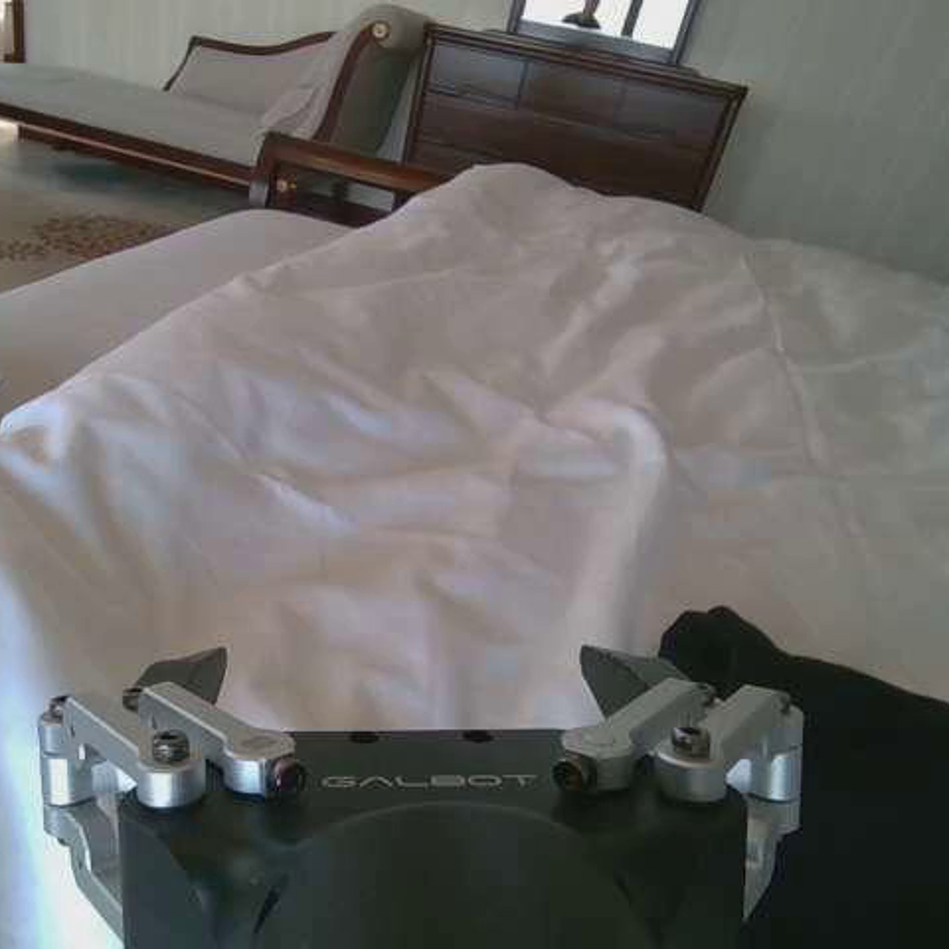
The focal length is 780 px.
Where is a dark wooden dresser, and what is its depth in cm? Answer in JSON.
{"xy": [611, 123], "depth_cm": 276.6}
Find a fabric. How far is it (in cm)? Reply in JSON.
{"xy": [884, 864], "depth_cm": 26.7}
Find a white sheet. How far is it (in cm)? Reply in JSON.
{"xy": [538, 416], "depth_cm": 53.5}
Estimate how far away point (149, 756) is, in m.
0.127
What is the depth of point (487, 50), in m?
2.800
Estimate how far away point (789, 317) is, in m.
0.895
